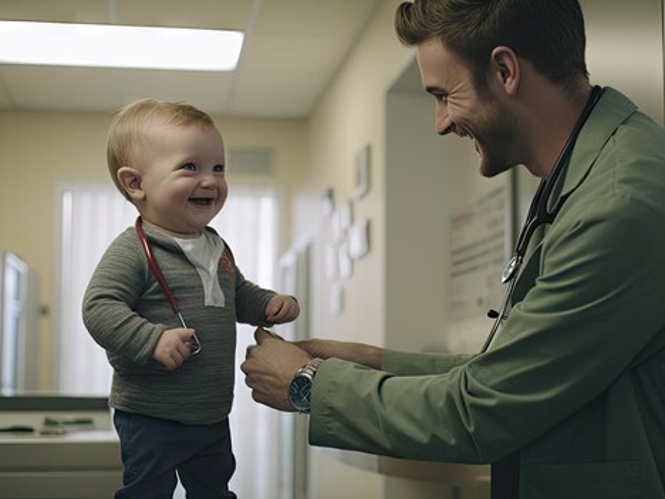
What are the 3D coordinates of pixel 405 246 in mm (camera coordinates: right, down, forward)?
(290, -11, 4203)

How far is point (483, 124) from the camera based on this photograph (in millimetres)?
1359

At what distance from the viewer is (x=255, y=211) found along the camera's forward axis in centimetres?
655

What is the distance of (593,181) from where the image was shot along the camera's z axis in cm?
118

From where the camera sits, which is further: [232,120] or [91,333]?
[232,120]

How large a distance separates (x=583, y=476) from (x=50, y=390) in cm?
546

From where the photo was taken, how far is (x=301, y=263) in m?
6.08

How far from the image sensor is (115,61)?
5056 millimetres

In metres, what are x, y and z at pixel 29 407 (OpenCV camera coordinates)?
(-0.80, 0.42, 2.80)

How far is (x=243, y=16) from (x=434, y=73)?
3.25 m

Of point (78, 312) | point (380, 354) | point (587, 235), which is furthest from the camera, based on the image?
point (78, 312)

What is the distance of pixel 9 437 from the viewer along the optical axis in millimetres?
2270

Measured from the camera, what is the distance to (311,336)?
6.01 meters

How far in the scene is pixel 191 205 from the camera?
4.63ft

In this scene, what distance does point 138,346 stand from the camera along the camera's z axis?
1275 mm

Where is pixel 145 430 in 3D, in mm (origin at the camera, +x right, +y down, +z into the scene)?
(-237, 229, 1345)

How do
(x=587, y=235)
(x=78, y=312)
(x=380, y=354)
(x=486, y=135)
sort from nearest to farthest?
1. (x=587, y=235)
2. (x=486, y=135)
3. (x=380, y=354)
4. (x=78, y=312)

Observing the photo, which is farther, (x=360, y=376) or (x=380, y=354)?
(x=380, y=354)

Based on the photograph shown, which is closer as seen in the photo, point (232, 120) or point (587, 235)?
point (587, 235)

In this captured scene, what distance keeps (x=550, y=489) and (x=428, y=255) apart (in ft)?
10.00

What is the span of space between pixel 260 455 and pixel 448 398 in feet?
17.4

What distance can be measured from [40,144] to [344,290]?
2.38 meters

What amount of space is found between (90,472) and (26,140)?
4527 mm
